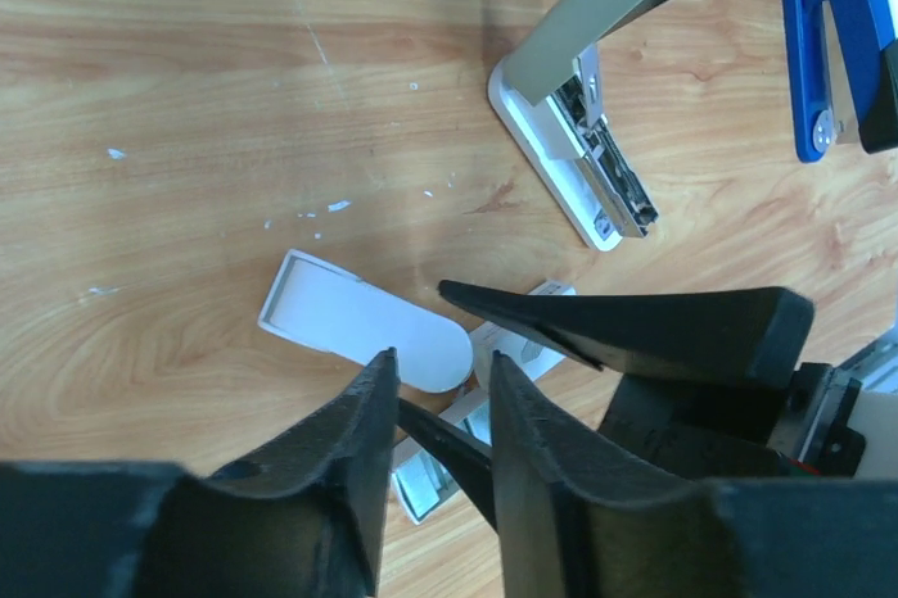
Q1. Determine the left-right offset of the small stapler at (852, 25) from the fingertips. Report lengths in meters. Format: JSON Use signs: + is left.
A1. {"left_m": -0.242}

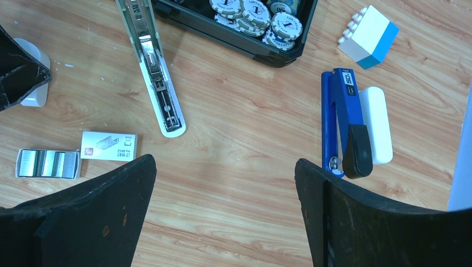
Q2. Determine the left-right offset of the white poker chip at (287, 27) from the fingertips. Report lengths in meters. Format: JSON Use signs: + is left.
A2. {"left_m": -0.070}

